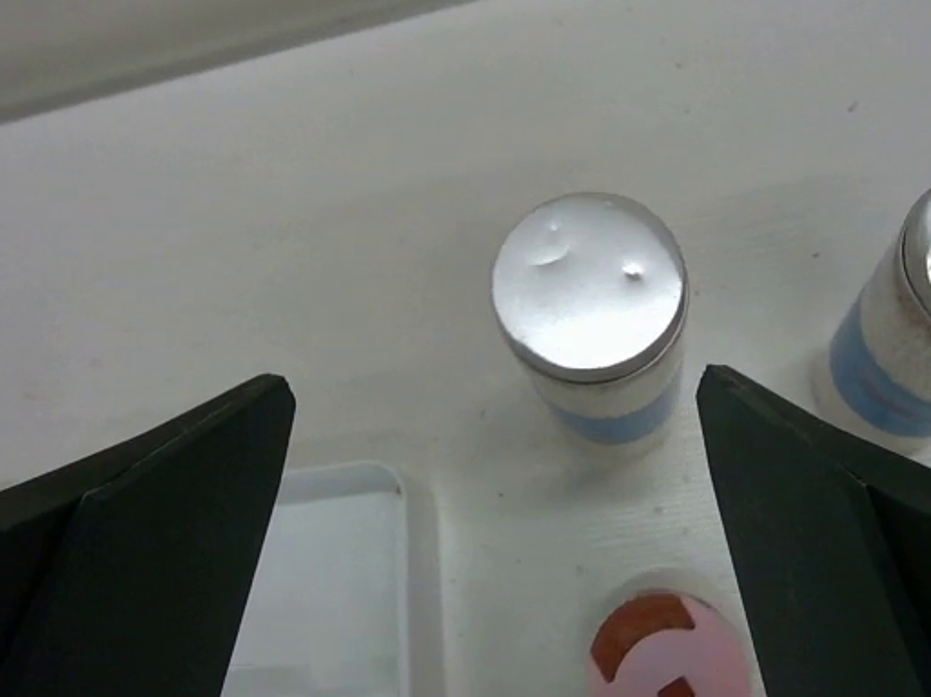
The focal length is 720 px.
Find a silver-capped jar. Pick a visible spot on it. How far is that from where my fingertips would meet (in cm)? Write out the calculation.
Where the fingertips would meet: at (492, 387), depth ≈ 14.9 cm
Silver-capped jar: at (588, 271), depth ≈ 21.1 cm
Forward = object depth - fingertip depth = 21.1 - 14.9 = 6.2 cm
Right of the fingertips ≈ 2.6 cm
Down from the fingertips ≈ -2.6 cm
Total distance = √(forward² + right² + down²) = √(6.2² + 2.6² + (-2.6)²) = 7.2 cm
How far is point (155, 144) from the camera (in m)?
0.473
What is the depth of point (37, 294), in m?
0.444
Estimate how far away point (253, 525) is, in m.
0.127
